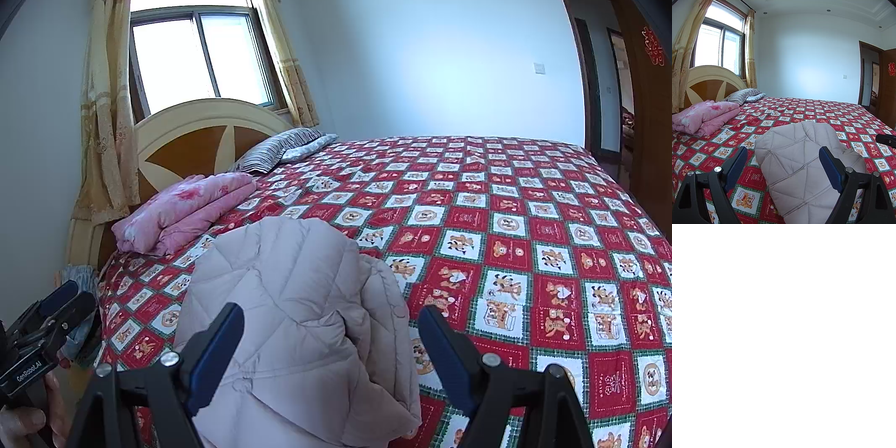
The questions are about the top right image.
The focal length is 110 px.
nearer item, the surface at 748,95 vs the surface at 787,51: The surface at 748,95
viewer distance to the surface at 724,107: 2.4 ft
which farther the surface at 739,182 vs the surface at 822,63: The surface at 822,63
